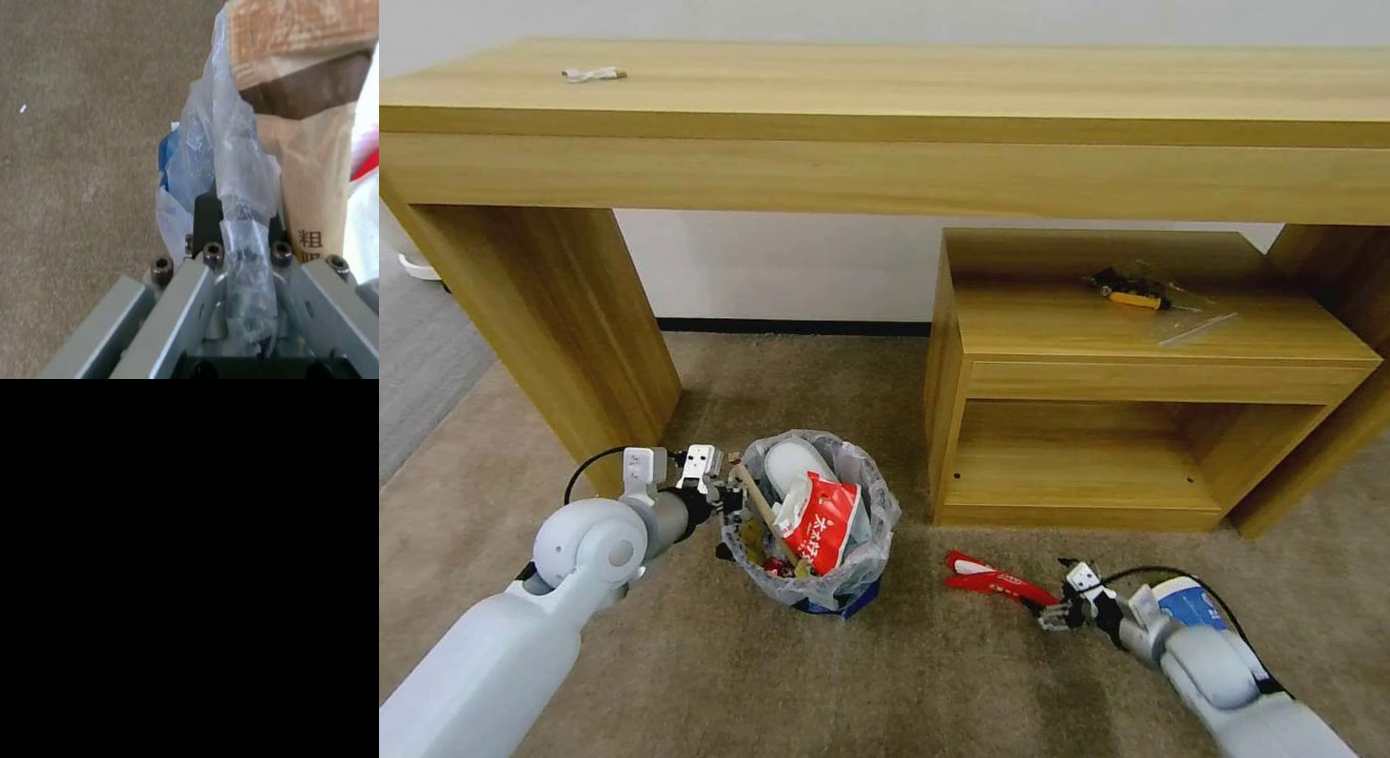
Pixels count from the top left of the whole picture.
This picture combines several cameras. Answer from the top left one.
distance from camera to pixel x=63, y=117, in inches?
I'd estimate 17.2 inches.
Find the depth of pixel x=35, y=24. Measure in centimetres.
It's roughly 48.7 centimetres from the lens.
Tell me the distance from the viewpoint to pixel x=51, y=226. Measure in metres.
Roughly 0.383 metres.
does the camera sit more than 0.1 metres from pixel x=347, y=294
no
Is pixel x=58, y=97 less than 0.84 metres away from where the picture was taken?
yes
